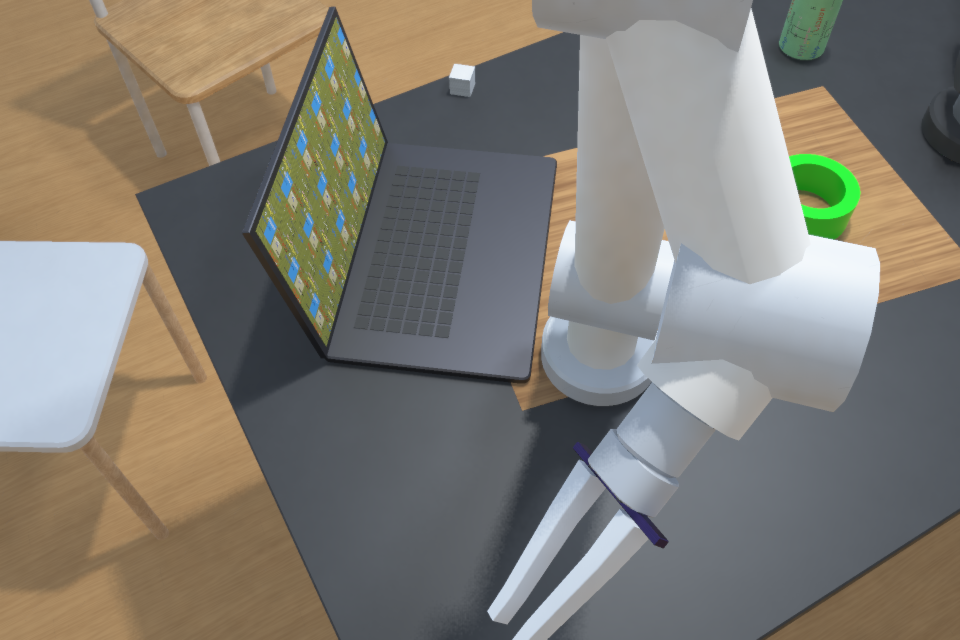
Looking at this photo, would you say the spot at x=457, y=323 is nearer to the camera than the spot at x=710, y=209? Reply YES or NO.
Answer:
NO.
Find the depth of the block at pixel x=462, y=80. Answer in m.
Answer:
1.24m.
How far away does the laptop at pixel x=399, y=235 sit from the point where this was shot? Answer in m.
Answer:
1.10m.
So how far away from us is the spot at x=774, y=355 in this picture? Answer in m.
Answer:
0.49m.
